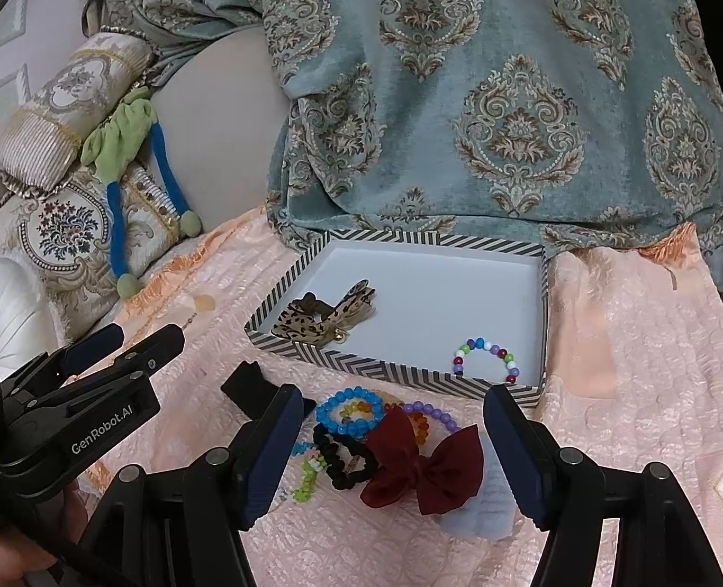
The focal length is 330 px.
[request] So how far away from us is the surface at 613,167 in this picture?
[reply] I'd say 351 millimetres.
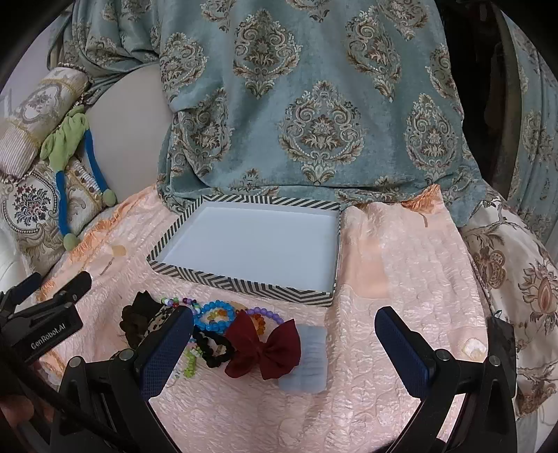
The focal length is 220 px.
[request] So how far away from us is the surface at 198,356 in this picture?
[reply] I'd say 239 millimetres.
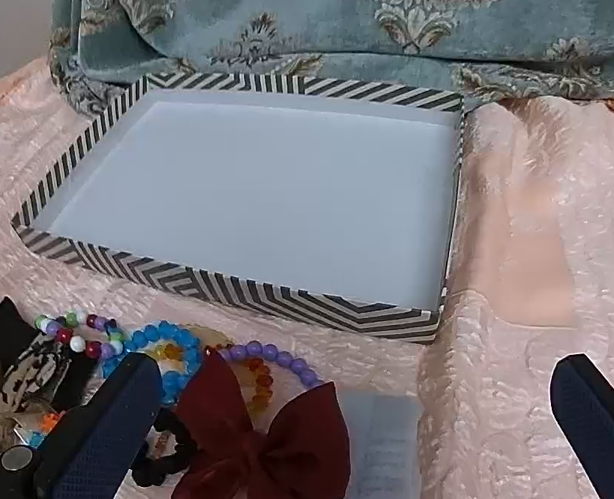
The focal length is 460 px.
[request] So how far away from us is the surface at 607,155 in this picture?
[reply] I'd say 340 millimetres.
